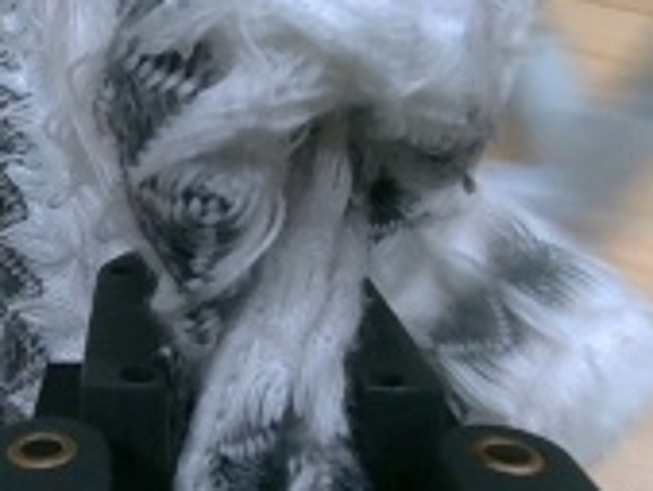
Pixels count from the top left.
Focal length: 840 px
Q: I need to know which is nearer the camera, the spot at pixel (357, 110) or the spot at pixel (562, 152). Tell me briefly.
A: Pretty sure it's the spot at pixel (357, 110).
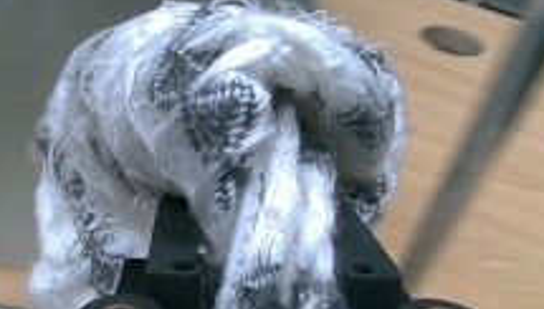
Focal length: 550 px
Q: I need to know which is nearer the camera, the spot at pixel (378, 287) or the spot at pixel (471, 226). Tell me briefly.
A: Pretty sure it's the spot at pixel (378, 287).
